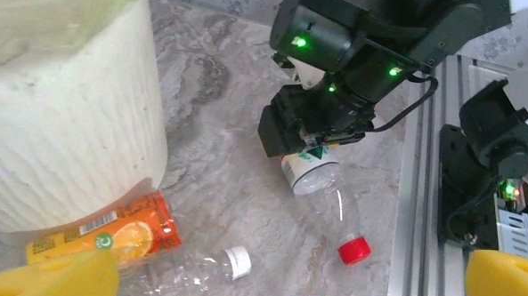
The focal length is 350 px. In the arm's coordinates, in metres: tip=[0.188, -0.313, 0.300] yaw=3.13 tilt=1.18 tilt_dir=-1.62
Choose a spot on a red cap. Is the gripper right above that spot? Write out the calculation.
Red cap: at (354, 251)
Going straight down, the gripper lands: below the image
Error right in the image ≈ 0.088 m
Error up in the image ≈ 0.115 m
Image right, in the arm's axes = (cos(yaw), sin(yaw)) = (cos(3.13), sin(3.13)) = (-1.000, 0.012)
Image up, in the arm's axes = (-sin(yaw), cos(yaw)) = (-0.012, -1.000)
Move = error right · image right + error up · image up = 0.088 · (-1.000, 0.012) + 0.115 · (-0.012, -1.000) = (-0.089, -0.114) m
Goal = tip + move = (0.188, -0.313) + (-0.089, -0.114) = (0.099, -0.427) m
Length of the move = √((-0.089)² + (-0.114)²) = 0.145 m
Lined up (within 0.02 m)? 0.145 ≥ 0.02, so no
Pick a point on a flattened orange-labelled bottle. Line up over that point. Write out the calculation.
Flattened orange-labelled bottle: at (108, 232)
Going straight down, the gripper lands: below the image
Error right in the image ≈ -0.149 m
Error up in the image ≈ 0.112 m
Image right, in the arm's axes = (cos(yaw), sin(yaw)) = (cos(3.13), sin(3.13)) = (-1.000, 0.012)
Image up, in the arm's axes = (-sin(yaw), cos(yaw)) = (-0.012, -1.000)
Move = error right · image right + error up · image up = -0.149 · (-1.000, 0.012) + 0.112 · (-0.012, -1.000) = (0.148, -0.114) m
Goal = tip + move = (0.188, -0.313) + (0.148, -0.114) = (0.336, -0.427) m
Length of the move = √(0.148² + (-0.114)²) = 0.187 m
Lined up before moving (within 0.02 m)? 0.187 ≥ 0.02, so no
